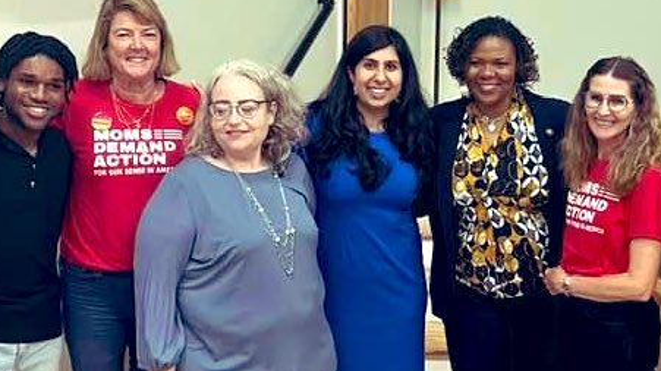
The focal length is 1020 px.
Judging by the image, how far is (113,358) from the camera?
2.53 meters

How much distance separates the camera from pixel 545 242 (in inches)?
94.5

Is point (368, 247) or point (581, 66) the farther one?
point (581, 66)

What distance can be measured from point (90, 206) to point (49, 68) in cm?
35

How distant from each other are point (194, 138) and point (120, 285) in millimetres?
457

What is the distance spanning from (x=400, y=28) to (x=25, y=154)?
4087 millimetres

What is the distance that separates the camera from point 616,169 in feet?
7.17

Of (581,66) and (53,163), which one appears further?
(581,66)

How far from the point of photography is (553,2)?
6600 mm

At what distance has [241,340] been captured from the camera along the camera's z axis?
2150 millimetres

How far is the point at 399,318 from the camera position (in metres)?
2.48

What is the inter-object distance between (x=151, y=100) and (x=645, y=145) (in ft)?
3.78

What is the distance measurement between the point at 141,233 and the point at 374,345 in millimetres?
670

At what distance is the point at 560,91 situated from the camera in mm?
6792

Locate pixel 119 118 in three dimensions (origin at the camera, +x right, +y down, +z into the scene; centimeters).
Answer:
(-48, -15, 243)

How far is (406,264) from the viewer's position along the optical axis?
97.3 inches

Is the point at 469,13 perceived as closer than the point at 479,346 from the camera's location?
No

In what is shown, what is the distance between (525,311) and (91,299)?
1036 millimetres

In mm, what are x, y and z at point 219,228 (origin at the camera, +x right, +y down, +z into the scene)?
(-227, 88, 2128)

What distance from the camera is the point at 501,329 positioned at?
2452 mm

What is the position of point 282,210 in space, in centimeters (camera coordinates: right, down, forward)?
(-10, 5, 221)
